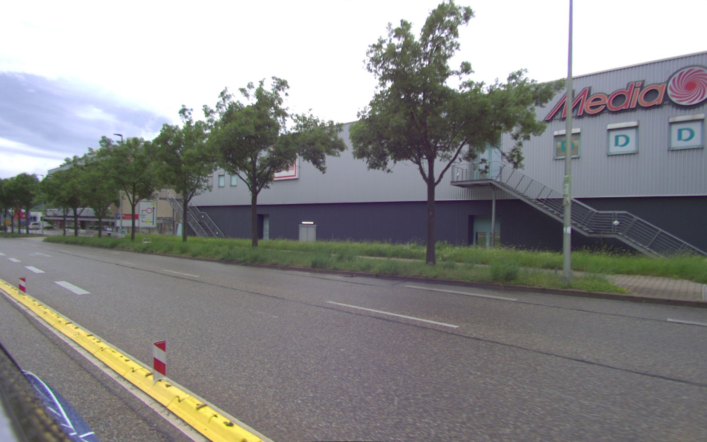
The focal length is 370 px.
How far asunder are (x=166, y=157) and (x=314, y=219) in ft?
51.9

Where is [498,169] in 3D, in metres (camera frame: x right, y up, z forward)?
(10.37, 3.35, 25.36)

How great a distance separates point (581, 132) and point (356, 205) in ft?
56.5

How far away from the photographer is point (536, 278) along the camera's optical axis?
1031 centimetres

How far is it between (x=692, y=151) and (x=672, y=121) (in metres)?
1.78

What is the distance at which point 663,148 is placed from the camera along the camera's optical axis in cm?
1896

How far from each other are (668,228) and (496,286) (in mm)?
15251

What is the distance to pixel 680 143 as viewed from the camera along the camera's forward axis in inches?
734

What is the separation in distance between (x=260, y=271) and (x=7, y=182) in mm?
78186

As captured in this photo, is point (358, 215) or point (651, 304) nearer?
point (651, 304)

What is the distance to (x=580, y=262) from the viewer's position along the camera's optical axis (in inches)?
521

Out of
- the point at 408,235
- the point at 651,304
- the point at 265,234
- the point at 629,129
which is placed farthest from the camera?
the point at 265,234

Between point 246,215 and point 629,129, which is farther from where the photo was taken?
point 246,215

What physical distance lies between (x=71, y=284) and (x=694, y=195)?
86.1 ft

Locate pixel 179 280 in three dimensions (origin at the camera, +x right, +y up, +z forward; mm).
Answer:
(-5107, -1781, 11134)

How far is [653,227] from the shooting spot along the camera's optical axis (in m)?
19.3

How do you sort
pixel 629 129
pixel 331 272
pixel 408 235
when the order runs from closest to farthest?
1. pixel 331 272
2. pixel 629 129
3. pixel 408 235

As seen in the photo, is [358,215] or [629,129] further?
[358,215]

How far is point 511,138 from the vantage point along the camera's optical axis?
12.9 metres

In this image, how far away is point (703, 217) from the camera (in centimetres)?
1817

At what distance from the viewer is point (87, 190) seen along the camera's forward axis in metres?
35.4

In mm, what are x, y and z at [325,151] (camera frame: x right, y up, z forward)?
(-1076, 3124, 17350)

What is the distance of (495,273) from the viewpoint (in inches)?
410
